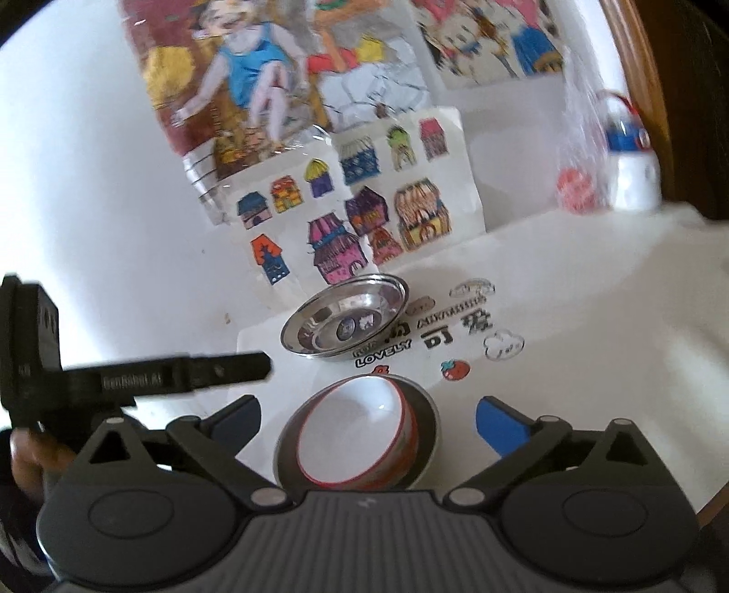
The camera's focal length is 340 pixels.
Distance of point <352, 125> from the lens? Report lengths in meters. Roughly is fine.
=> 0.43
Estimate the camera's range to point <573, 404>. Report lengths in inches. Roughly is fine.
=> 9
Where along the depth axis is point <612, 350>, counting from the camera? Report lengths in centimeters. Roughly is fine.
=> 25
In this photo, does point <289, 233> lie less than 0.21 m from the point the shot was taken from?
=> No
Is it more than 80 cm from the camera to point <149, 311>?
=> No
